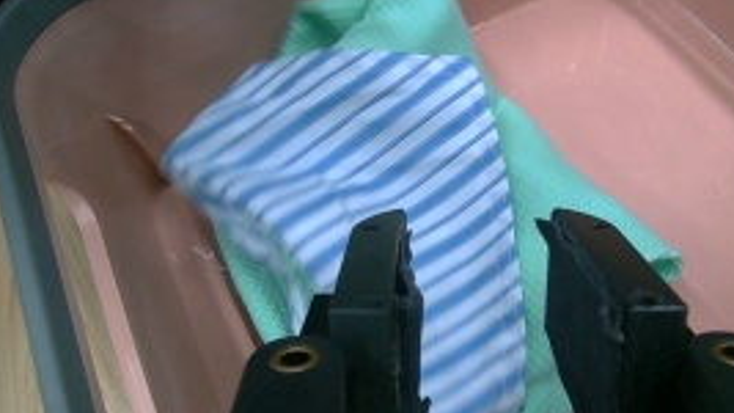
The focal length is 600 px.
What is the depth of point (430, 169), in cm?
19.5
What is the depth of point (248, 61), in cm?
22.4
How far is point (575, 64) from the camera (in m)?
0.260
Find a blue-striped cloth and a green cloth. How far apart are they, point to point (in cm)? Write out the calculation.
Blue-striped cloth: pixel (350, 133), depth ~ 20.1 cm
Green cloth: pixel (397, 15), depth ~ 20.4 cm
Difference across the image ~ 4.4 cm
Depth difference = 20.4 - 20.1 = 0.3 cm
Total distance = sqrt(difference across the image**2 + depth difference**2) = sqrt(4.4**2 + 0.3**2) = 4.4 cm
